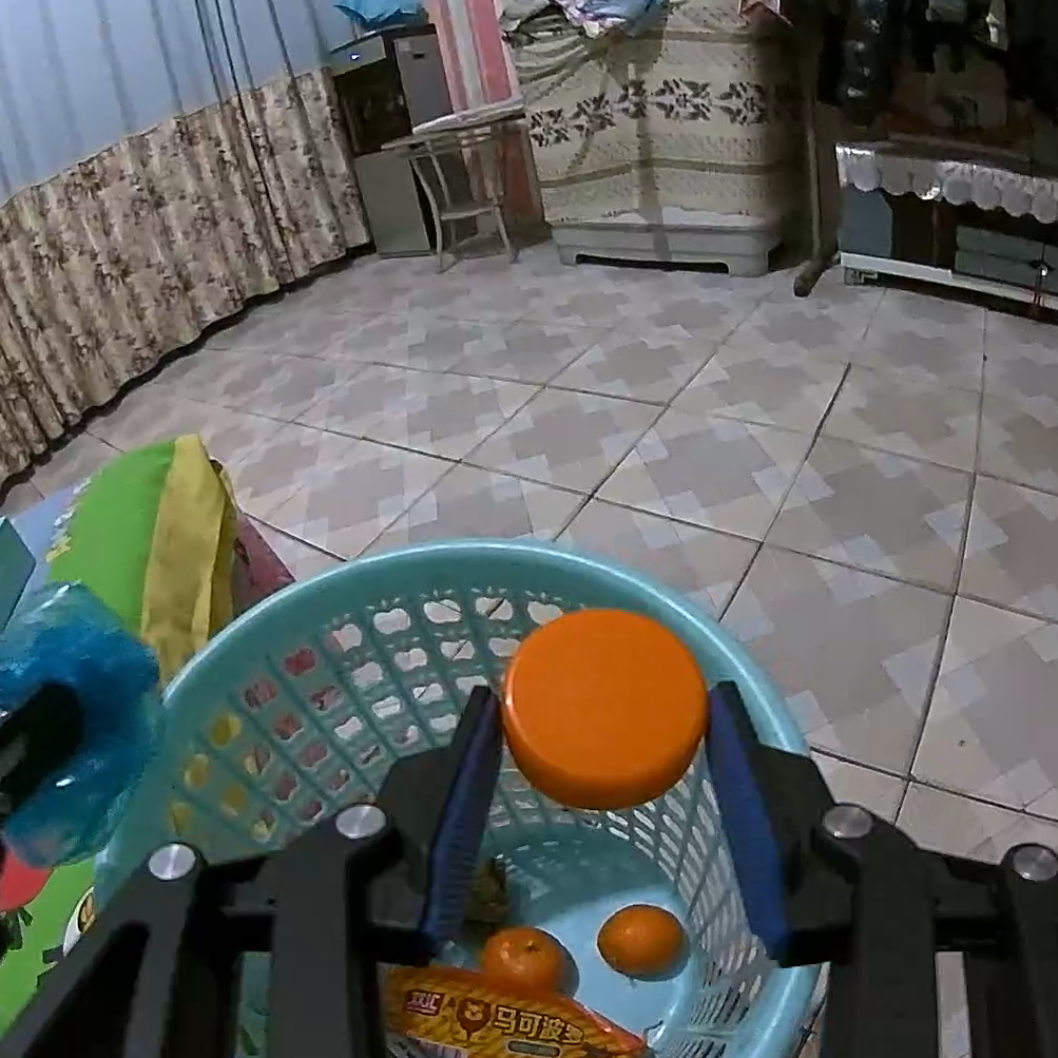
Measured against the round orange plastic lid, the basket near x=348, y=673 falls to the left in the image.
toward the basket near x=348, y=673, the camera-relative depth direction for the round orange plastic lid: farther
